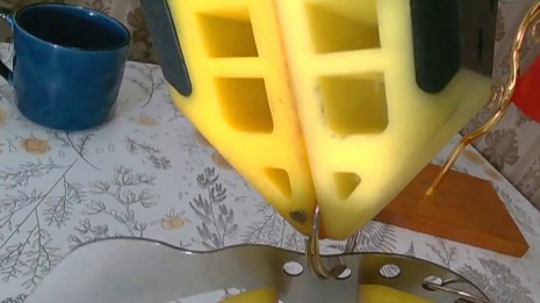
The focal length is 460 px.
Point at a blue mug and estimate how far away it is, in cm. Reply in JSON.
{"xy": [71, 48], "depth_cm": 35.4}
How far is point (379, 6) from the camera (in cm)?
5.7
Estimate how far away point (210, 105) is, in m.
0.075
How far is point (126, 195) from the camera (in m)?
0.364
